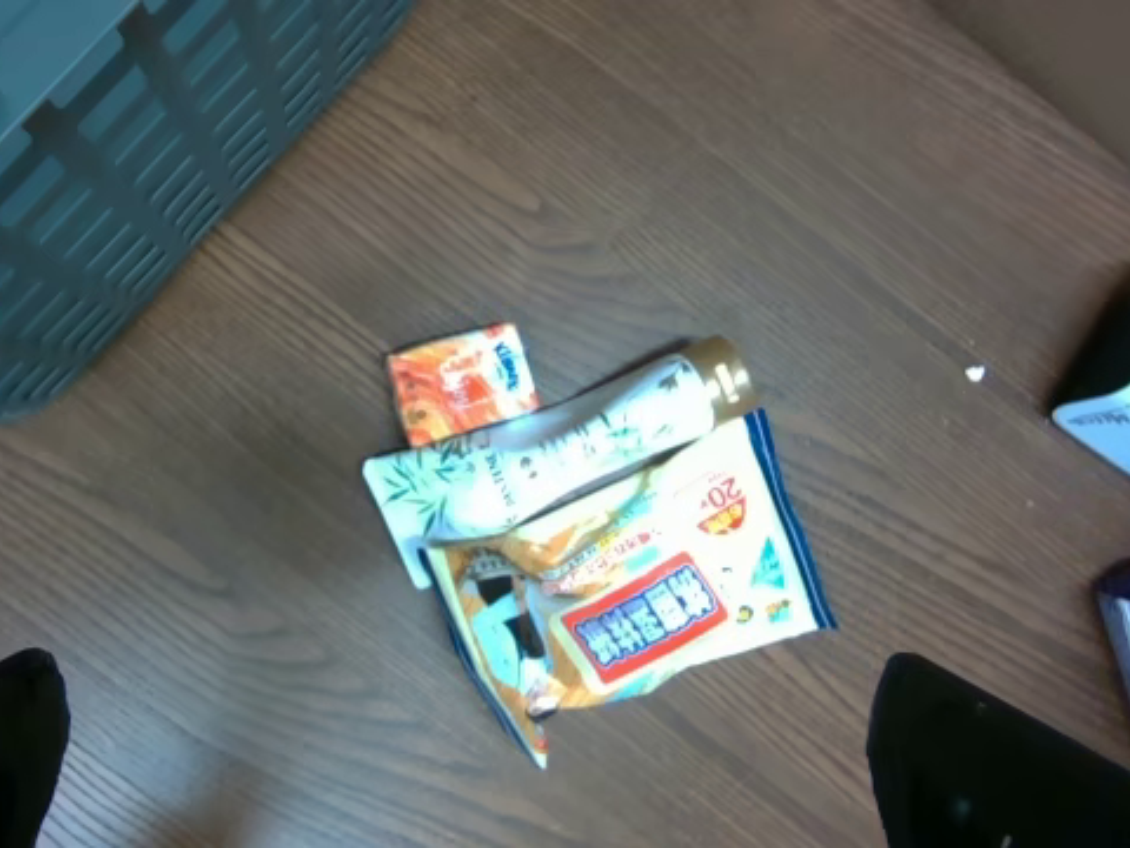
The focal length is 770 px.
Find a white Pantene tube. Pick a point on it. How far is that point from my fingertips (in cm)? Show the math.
Where the fingertips would meet: pixel (450, 697), depth ≈ 9.5 cm
White Pantene tube: pixel (462, 486), depth ≈ 41.1 cm
Forward = object depth - fingertip depth = 41.1 - 9.5 = 31.6 cm
Right of the fingertips ≈ 0.3 cm
Down from the fingertips ≈ -0.2 cm
Distance = sqrt(forward^2 + right^2 + down^2) = sqrt(31.6^2 + 0.3^2 + (-0.2)^2) = 31.6 cm
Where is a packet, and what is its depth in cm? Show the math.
Pixel: (655, 578)
Edges: (466, 665), (798, 525)
Size in the image = sqrt((798 - 466)^2 + (665 - 525)^2) = 360 px
Physical size ≈ 20.3 cm
Depth = focal length * physical size / size in the image = 770 * 20.3 / 360 = 43.4 cm
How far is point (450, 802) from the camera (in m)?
0.439
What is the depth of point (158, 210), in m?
0.326
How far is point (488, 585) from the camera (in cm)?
38.8
